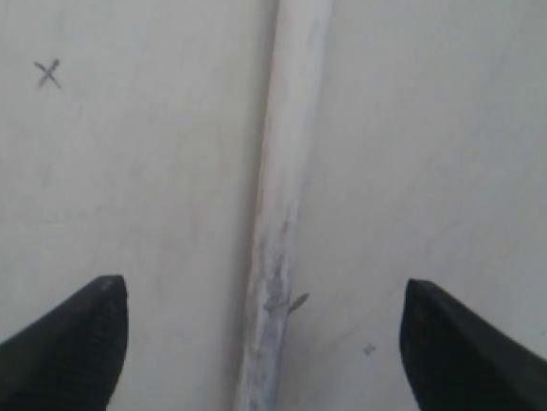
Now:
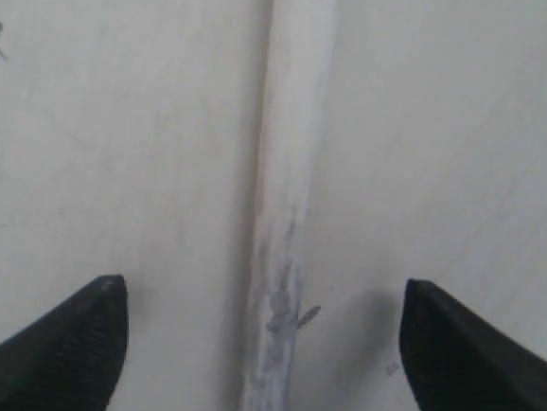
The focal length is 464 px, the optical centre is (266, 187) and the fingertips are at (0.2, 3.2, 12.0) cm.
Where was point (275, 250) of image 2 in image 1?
[271, 243]
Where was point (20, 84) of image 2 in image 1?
[70, 107]
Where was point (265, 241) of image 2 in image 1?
[263, 235]
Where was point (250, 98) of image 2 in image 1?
[253, 122]
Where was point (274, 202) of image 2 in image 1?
[271, 205]
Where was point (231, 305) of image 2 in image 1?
[233, 290]
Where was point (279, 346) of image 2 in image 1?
[273, 324]
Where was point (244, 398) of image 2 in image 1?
[243, 368]
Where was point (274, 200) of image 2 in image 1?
[271, 203]
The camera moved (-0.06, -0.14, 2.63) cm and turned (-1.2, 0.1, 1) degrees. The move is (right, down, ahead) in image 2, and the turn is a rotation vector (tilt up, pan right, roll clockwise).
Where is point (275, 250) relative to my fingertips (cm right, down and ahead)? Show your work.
Match in image 1: (271, 243)
Lens distortion: small
Without the rotation = (271, 243) rotated by (1.2, -0.1, -1) degrees = (271, 233)
Disparity in y = 233 - 250 = -17 px
Pixels from centre = 233 - 187 = 46 px
Depth = (focal length * move down - pixels from centre * move ahead) / disparity = (464 * (-0.14) - 46 * 2.63) / (-17) = (-64.96 - 120.98) / (-17) = -185.94 / (-17) = 10.9 cm
Right of the camera = (x - centre x) * depth / focal length = (275 - 266) * 10.9 / 464 = 0.2 cm
Down from the camera = (y - centre y) * depth / focal length = (250 - 187) * 10.9 / 464 = 1.5 cm
From the fingertips = (right, down, depth) - fingertips = (0.2, 1.5, 10.9) - (0.2, 3.2, 12.0) = (0.0, -1.7, -1.1) cm
Would the fingertips close on that exact spot? no
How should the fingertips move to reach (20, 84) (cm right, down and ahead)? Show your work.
Match in image 1: (70, 107)
Lens distortion: small
Without the rotation = (70, 107) rotated by (1.2, -0.1, -1) degrees = (67, 100)
Disparity in x = 67 - 20 = 47 px
Pixels from centre = 67 - 266 = -199 px
Depth = (focal length * move right - pixels from centre * move ahead) / disparity = (464 * (-0.06) - (-199) * 2.63) / 47 = (-27.84 - (-523.37)) / 47 = 495.53 / 47 = 10.5 cm
Right of the camera = (x - centre x) * depth / focal length = (20 - 266) * 10.5 / 464 = -5.6 cm
Down from the camera = (y - centre y) * depth / focal length = (84 - 187) * 10.5 / 464 = -2.3 cm
From the fingertips = (right, down, depth) - fingertips = (-5.6, -2.3, 10.5) - (0.2, 3.2, 12.0) = (-5.8, -5.5, -1.5) cm
Would the fingertips close on that exact spot? no
